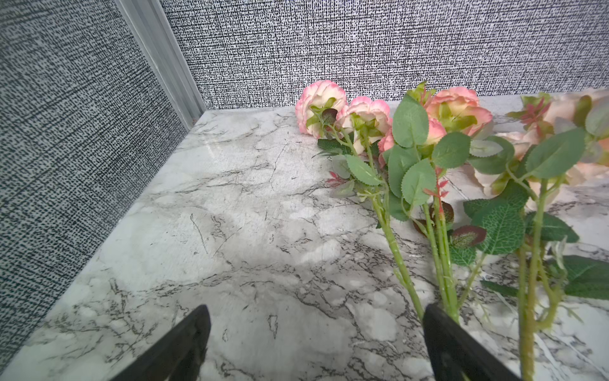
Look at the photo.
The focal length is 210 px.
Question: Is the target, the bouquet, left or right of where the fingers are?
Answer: Right.

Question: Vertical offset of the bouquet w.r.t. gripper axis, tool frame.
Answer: Roughly 21 millimeters up.

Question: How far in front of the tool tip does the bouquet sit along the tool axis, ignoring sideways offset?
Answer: Looks like 148 millimeters.

